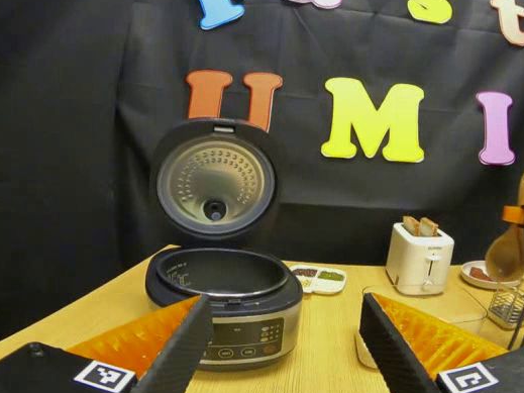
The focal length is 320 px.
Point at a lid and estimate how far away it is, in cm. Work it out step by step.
Location: (213, 180)
Edges: (151, 179), (277, 179)
Span in pixels = 277 - 151 = 126 px
Physical span: about 21.2 cm
Depth = focal length * physical span / span in pixels = 320 * 21.2 / 126 = 53.8 cm
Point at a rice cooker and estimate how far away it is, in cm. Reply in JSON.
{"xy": [226, 297], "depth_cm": 36.8}
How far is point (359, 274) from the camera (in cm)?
80.5
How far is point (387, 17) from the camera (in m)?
1.001
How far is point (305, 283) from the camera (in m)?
0.727
